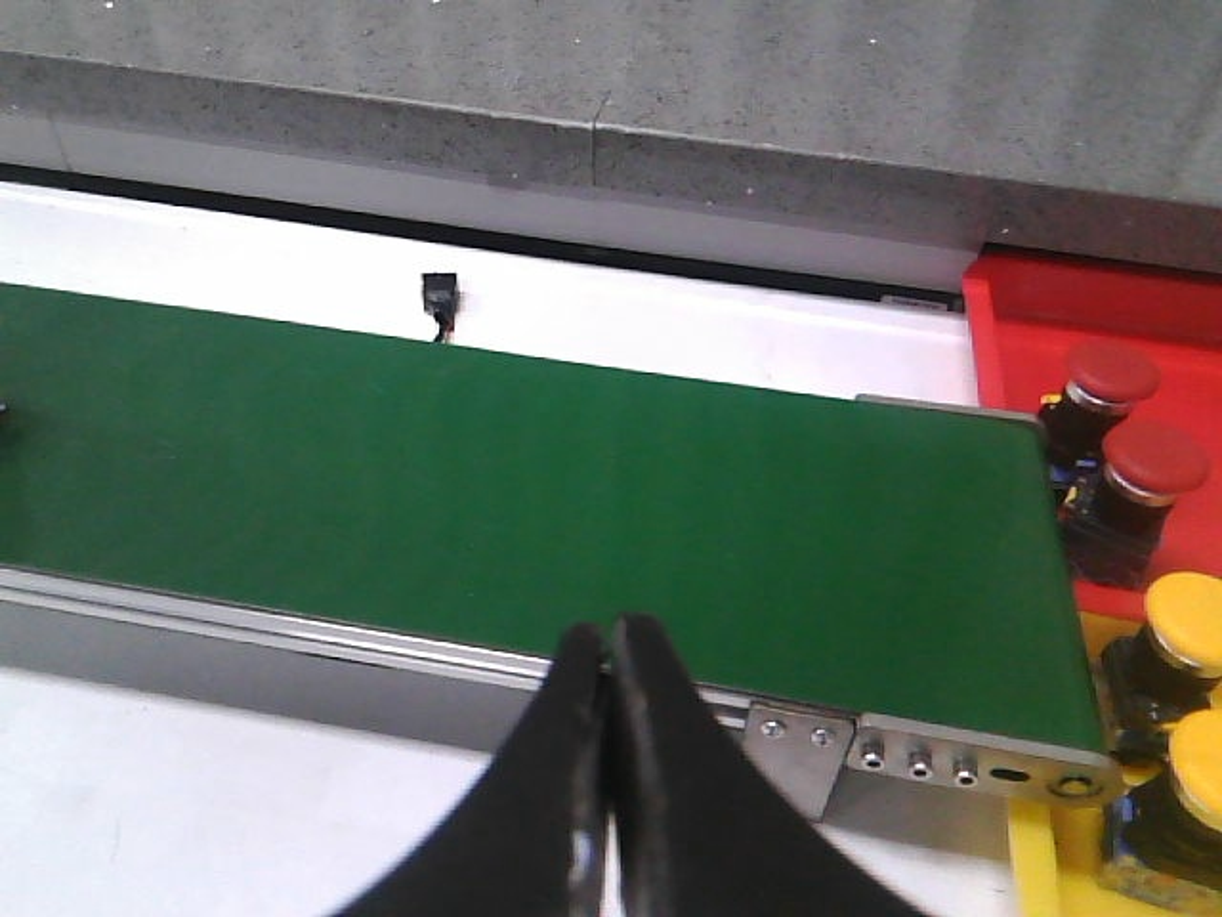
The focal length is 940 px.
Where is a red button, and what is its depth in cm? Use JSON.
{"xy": [1110, 371], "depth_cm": 40.4}
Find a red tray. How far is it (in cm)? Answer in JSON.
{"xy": [1033, 304], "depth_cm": 54.0}
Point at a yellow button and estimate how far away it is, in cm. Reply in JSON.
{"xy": [1180, 600], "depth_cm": 32.1}
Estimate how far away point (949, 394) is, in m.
0.509
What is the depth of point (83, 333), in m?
0.420
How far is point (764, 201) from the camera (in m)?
0.524
